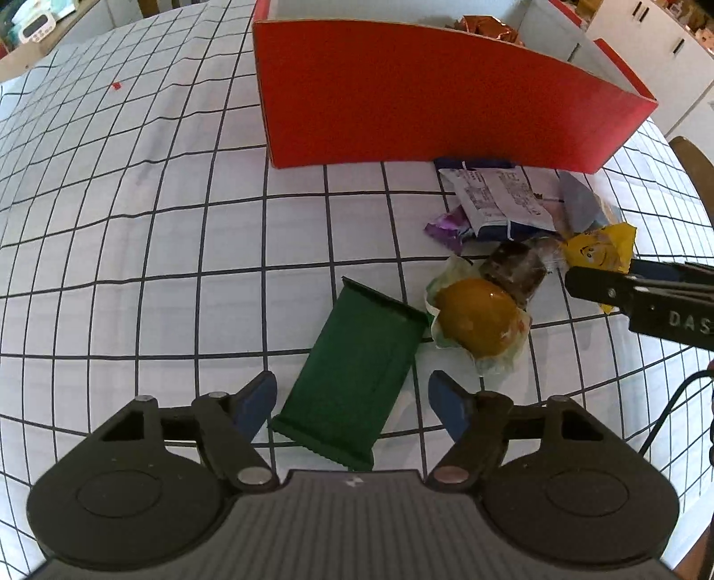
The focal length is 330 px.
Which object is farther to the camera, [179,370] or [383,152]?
[383,152]

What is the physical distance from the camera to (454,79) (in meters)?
0.139

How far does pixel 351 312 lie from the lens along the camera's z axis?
0.550 ft

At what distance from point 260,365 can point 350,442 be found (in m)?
0.060

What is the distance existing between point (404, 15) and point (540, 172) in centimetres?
22.0

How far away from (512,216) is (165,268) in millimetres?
206

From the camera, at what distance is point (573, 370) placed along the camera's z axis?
178 mm

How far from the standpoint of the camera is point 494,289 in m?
0.158

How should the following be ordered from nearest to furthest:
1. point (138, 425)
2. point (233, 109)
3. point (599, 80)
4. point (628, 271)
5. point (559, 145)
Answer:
point (138, 425), point (599, 80), point (628, 271), point (559, 145), point (233, 109)

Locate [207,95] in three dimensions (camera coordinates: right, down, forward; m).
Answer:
(-0.122, -0.170, 0.224)

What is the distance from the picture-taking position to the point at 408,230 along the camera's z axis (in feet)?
0.646

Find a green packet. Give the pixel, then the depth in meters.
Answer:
(357,370), 0.158 meters

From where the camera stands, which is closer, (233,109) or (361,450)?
(361,450)

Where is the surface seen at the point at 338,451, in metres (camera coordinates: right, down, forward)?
(-0.007, 0.072, 0.145)

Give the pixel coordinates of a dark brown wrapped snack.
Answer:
(512, 267)

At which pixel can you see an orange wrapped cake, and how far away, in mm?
(480, 321), 154 mm

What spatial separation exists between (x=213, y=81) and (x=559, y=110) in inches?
10.81

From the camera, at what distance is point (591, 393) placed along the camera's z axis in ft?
0.570

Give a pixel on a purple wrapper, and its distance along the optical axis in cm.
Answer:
[446,225], 18.7 cm

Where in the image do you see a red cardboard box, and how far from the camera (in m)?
(428,106), 0.161 m

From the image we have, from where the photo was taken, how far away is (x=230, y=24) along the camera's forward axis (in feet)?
0.880

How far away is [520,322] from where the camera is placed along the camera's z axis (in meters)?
0.159
